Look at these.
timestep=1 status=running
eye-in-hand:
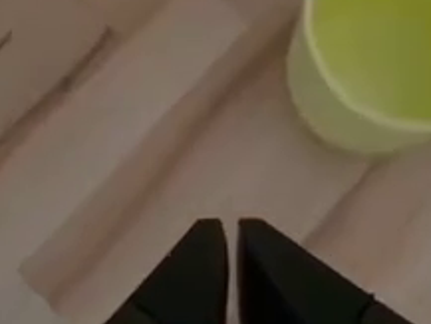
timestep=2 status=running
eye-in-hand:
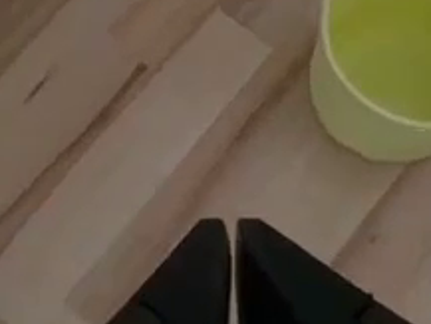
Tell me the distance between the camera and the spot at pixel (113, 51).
35.7 cm
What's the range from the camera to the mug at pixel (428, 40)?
33.8 cm
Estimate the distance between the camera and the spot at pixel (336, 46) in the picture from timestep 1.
32.6 cm
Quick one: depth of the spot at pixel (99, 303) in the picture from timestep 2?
33.1 cm
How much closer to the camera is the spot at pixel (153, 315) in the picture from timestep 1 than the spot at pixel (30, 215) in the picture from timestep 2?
27.1 cm
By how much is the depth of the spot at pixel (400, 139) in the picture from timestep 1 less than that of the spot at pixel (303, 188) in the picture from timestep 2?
7.6 cm
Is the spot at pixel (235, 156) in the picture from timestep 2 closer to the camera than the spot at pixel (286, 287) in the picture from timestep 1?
no
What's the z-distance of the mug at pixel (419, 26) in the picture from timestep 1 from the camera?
32.2 cm
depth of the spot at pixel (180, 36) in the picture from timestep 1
33.1 cm
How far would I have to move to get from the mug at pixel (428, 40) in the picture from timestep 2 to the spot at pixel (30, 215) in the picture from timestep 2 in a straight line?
22.8 cm
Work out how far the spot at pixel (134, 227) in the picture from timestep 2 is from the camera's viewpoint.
33.7 cm
